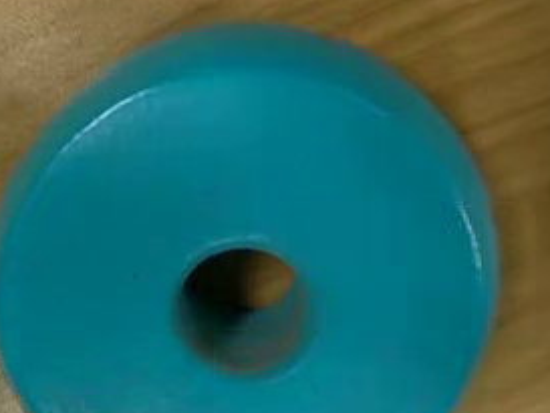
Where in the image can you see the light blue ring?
(103, 313)

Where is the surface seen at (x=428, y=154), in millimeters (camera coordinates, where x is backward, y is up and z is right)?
(-88, 6, 17)

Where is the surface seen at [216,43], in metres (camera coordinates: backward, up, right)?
(-0.088, 0.019, -0.007)

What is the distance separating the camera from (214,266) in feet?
0.357

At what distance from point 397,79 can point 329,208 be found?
0.78 inches

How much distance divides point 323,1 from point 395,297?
0.038 metres

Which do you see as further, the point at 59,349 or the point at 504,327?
the point at 504,327

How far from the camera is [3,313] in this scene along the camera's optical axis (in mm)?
91

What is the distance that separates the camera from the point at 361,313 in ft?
0.305

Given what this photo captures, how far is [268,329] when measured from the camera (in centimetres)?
10.2

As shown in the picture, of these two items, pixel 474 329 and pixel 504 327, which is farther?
pixel 504 327

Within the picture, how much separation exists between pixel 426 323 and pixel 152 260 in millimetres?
33

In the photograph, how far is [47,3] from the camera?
9.8 cm

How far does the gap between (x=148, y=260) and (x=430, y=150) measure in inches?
1.34

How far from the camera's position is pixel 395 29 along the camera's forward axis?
0.334ft

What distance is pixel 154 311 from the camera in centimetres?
9.2

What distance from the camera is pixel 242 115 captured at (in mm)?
85
